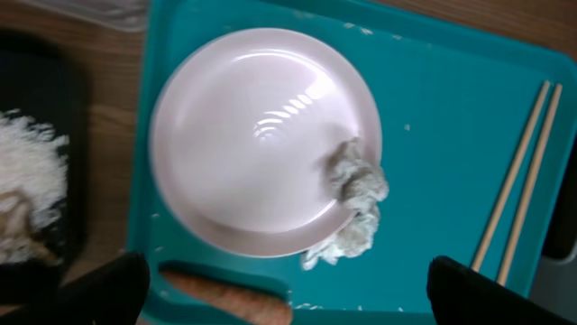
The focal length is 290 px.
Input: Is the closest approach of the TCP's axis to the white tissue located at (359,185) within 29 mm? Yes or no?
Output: no
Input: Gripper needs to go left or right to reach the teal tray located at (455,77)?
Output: right
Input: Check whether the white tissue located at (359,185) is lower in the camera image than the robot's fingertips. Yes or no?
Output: no
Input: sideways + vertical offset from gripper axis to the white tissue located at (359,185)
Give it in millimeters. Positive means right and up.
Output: (55, -45)
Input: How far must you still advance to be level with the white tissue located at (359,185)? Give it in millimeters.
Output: 129
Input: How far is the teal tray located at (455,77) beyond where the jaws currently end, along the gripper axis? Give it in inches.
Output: 8.4
